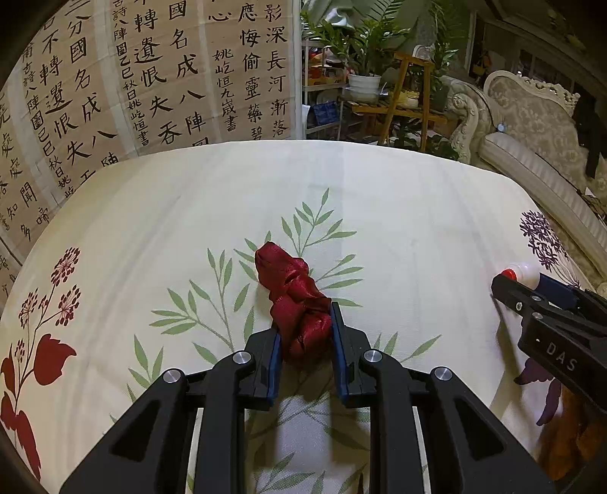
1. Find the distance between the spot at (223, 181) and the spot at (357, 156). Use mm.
150 millimetres
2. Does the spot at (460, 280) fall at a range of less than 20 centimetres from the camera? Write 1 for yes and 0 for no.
1
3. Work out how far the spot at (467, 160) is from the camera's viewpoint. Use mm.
1117 millimetres
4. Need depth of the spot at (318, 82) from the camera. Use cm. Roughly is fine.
92 centimetres
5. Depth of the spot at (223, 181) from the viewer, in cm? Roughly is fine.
21 centimetres
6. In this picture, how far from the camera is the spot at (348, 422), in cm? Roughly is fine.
9 centimetres
